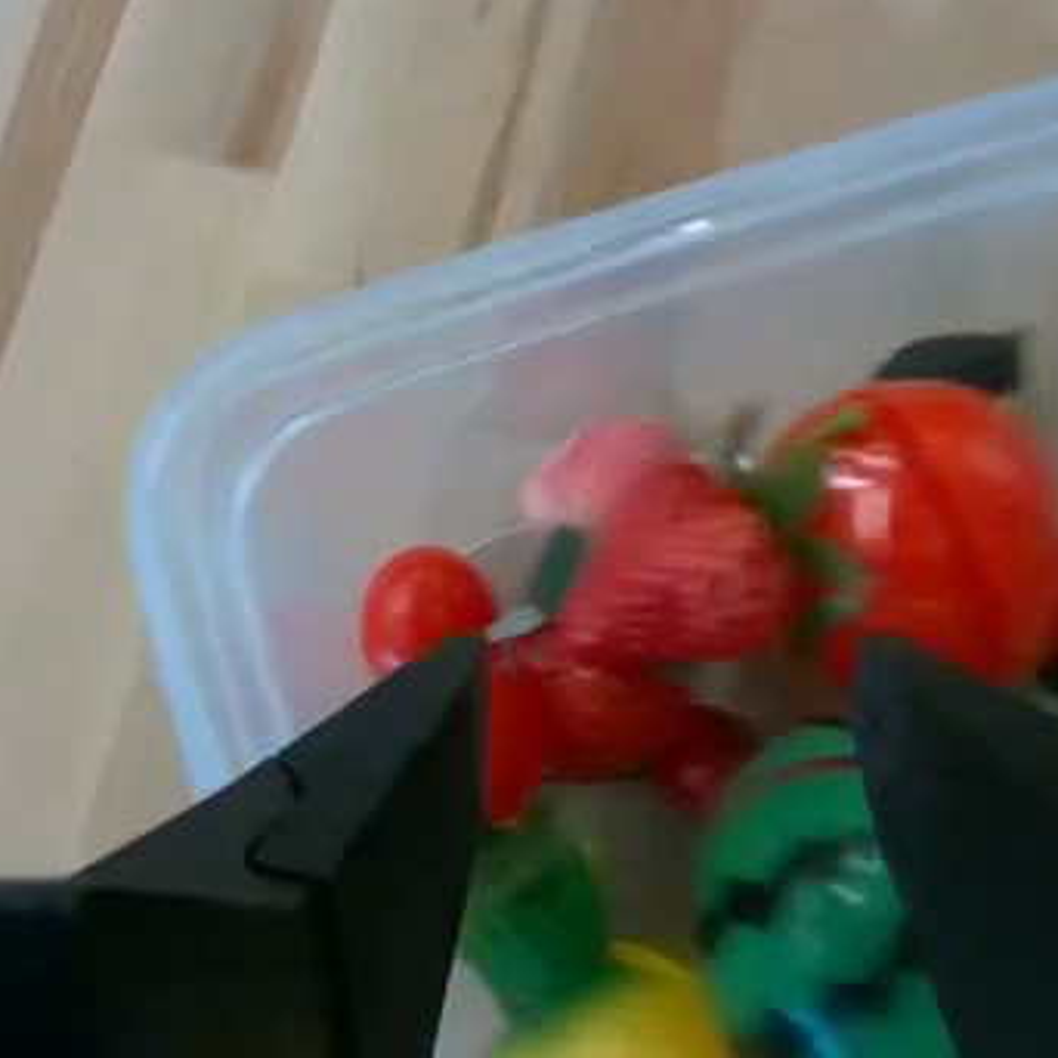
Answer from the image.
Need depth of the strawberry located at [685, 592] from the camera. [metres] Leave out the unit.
0.144

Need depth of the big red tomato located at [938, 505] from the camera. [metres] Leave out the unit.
0.146

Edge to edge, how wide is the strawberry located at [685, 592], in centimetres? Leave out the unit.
3.1

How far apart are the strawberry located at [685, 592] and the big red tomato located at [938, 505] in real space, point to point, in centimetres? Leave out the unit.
3.9

